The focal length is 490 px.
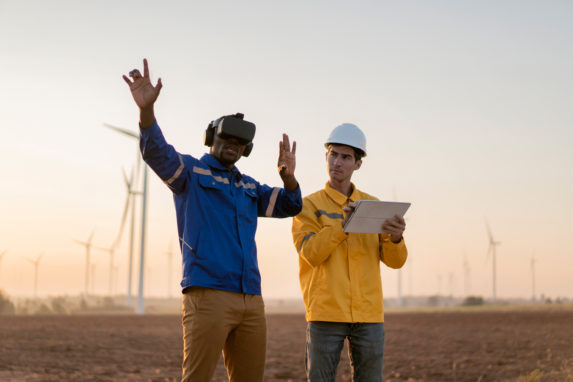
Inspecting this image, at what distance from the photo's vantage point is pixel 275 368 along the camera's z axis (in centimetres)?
947

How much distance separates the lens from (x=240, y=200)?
12.0 feet

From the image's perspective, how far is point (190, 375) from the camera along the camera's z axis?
3188mm

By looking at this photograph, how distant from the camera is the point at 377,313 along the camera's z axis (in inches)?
154

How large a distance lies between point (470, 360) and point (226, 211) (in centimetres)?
828

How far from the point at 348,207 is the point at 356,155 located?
0.87m

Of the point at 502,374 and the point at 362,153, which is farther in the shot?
the point at 502,374

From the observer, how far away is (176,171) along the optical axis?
3.41 meters

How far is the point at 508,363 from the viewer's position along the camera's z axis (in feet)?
31.0

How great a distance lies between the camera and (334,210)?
4.29m

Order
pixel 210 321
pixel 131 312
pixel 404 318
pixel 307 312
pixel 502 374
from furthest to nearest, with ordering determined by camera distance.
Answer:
pixel 131 312, pixel 404 318, pixel 502 374, pixel 307 312, pixel 210 321

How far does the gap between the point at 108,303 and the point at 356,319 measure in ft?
150

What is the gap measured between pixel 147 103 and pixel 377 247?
2202 millimetres

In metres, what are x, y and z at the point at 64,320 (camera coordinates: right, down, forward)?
(-10.77, 6.28, 23.77)

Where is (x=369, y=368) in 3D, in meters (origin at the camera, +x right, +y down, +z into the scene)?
(0.64, 1.38, 3.80)

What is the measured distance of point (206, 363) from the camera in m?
3.21

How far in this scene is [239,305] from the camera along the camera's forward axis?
337 cm

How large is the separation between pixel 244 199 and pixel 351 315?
122 cm

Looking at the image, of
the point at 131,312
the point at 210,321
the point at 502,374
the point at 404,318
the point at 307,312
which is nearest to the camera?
the point at 210,321

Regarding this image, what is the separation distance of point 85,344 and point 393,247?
11.2 meters

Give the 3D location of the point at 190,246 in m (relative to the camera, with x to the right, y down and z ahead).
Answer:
(-0.66, 0.38, 3.36)

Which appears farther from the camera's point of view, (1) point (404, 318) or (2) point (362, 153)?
(1) point (404, 318)

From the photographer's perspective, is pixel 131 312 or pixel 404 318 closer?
pixel 404 318
